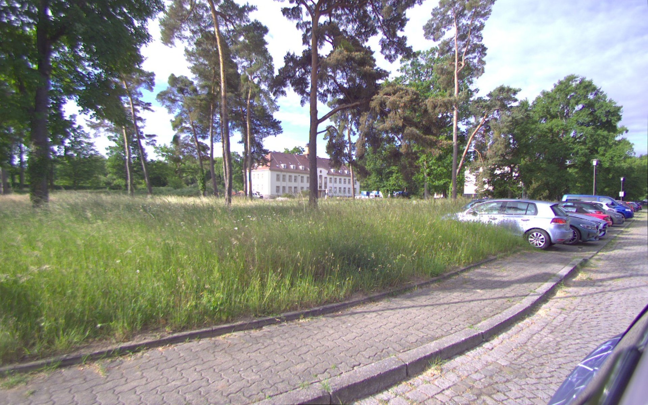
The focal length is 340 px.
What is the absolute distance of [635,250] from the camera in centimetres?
993

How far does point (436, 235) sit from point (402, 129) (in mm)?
9173

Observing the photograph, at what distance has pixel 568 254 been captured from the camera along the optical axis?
8437 mm

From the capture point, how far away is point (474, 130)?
57.6m

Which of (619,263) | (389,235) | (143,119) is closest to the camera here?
(389,235)

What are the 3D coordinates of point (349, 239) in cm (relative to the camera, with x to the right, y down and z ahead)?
(46, 62, 526)

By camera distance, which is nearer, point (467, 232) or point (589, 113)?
point (467, 232)

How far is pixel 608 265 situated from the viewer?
7.81 metres

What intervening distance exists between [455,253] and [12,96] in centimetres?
1640

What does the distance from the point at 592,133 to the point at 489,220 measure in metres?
73.6

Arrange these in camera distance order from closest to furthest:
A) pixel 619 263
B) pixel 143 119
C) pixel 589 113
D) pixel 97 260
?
pixel 97 260 → pixel 619 263 → pixel 143 119 → pixel 589 113

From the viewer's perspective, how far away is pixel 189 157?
186 feet

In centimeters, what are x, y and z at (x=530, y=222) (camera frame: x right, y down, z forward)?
(632, 68, 1006)

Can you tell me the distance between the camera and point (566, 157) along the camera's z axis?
7059 centimetres

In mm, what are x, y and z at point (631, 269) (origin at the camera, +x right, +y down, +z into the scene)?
(6769, 1489, 7274)

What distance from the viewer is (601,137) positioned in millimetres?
64992

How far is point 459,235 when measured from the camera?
7205 millimetres

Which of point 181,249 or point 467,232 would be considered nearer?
point 181,249

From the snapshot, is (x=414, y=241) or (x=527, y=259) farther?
(x=527, y=259)

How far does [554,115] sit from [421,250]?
279 feet

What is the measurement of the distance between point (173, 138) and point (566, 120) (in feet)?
238

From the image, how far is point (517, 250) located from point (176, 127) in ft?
171

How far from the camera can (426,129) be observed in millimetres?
14871
